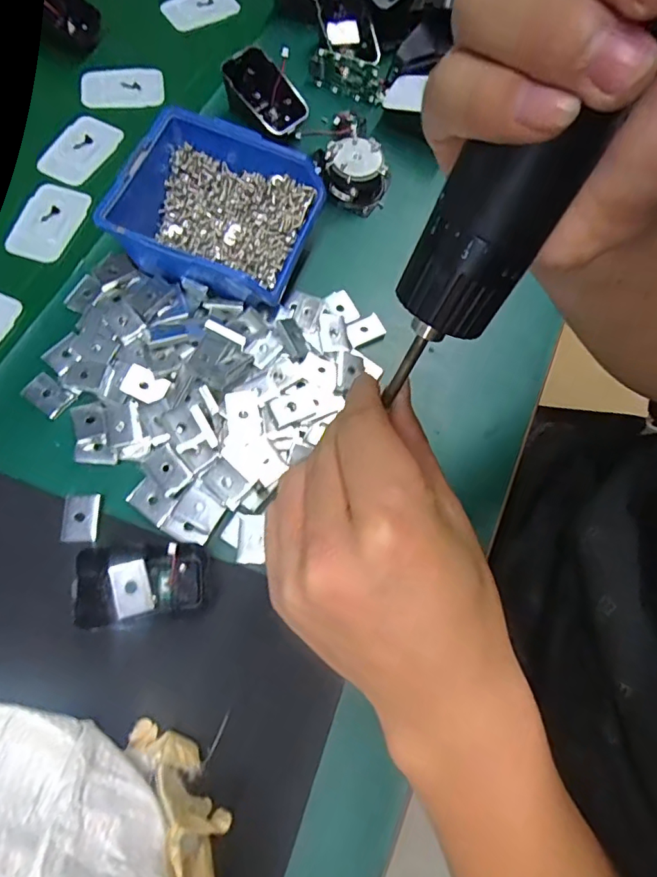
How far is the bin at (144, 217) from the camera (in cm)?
35.6
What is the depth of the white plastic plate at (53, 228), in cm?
39.2
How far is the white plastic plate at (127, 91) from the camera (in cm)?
44.6
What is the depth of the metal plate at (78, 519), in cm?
30.6
